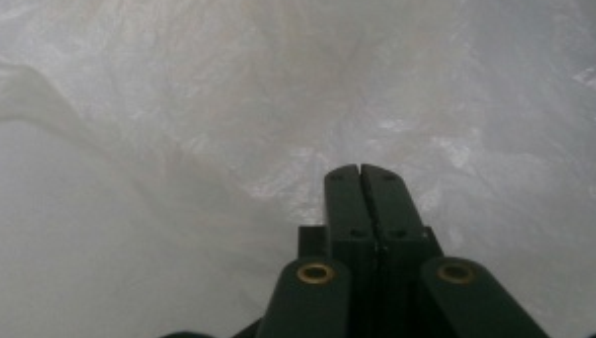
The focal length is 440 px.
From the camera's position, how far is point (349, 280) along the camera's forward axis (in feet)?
0.236

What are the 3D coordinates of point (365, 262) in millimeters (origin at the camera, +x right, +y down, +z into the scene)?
(13, 17, 80)

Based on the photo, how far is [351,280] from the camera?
7.3cm

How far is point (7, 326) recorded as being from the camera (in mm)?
106

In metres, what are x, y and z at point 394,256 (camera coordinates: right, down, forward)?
(0.018, 0.016, 0.079)

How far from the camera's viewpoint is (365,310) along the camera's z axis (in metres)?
0.080

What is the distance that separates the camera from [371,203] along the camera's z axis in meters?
0.093

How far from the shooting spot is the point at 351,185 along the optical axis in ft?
0.334

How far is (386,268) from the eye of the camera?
3.12 inches

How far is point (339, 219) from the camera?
87mm

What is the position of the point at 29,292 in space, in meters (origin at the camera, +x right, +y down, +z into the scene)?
(-0.066, 0.031, 0.110)

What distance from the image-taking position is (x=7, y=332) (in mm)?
105
